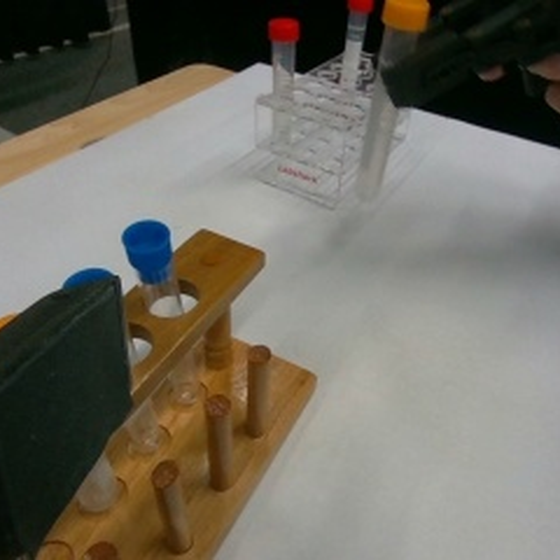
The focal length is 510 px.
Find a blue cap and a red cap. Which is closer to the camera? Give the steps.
Blue cap: at (148, 234), depth: about 17.7 cm
Red cap: at (285, 29), depth: about 35.9 cm
Compare the depths: 17.7 < 35.9
Answer: blue cap
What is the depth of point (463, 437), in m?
0.27
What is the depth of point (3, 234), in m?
0.36
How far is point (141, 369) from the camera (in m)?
0.18
